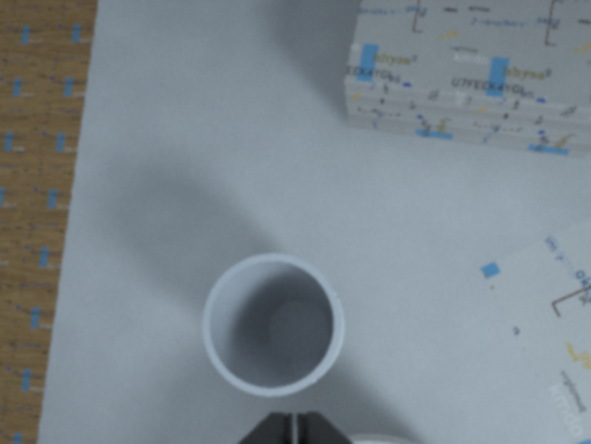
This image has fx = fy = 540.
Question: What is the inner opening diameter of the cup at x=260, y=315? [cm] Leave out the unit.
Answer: 6.0

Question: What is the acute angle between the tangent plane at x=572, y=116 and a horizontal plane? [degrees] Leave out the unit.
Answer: 89

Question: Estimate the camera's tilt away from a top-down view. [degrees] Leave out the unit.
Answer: 16

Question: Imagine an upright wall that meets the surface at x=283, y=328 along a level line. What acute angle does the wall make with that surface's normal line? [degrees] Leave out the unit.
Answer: 0

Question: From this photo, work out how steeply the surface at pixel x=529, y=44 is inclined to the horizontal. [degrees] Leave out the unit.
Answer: 0

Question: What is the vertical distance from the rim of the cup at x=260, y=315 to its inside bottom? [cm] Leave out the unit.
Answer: 8.7

